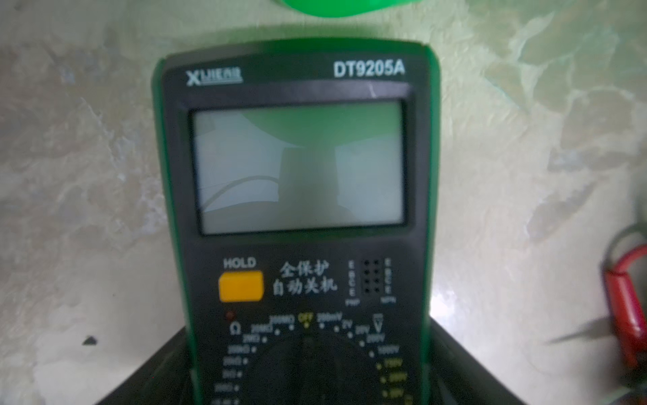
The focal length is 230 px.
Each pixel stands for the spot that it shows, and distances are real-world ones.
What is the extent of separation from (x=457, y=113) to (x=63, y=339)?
0.167m

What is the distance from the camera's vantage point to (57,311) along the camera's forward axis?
8.5 centimetres

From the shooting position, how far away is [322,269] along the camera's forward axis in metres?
0.061

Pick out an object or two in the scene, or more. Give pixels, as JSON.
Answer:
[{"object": "green multimeter", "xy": [301, 168]}]

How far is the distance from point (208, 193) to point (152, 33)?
5.8 cm

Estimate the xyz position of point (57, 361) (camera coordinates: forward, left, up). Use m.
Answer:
(0.087, 0.099, -0.060)

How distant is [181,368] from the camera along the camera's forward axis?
6.4 centimetres

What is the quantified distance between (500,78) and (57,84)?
0.152 m

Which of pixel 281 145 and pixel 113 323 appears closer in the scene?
pixel 281 145

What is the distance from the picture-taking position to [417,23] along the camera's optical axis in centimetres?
7.6

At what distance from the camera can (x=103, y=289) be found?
8.5 cm

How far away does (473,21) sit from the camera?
0.077 m

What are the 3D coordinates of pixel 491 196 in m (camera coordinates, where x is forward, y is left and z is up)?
(0.084, -0.066, 0.000)

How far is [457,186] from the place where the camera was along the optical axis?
0.273 feet

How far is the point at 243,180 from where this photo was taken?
2.45 inches

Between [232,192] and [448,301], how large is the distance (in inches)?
3.46

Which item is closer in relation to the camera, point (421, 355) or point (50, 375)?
point (421, 355)
